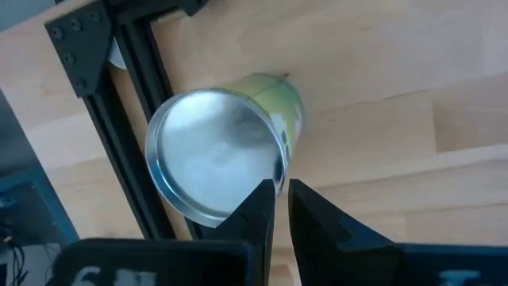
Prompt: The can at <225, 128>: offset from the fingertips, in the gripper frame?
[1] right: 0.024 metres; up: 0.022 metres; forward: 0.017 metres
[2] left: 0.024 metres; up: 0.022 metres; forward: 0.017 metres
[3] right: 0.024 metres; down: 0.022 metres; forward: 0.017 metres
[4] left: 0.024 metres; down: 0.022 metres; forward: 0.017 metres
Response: 2

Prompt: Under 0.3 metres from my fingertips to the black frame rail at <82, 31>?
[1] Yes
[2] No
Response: 1

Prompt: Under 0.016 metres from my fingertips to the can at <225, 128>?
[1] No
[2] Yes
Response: 1

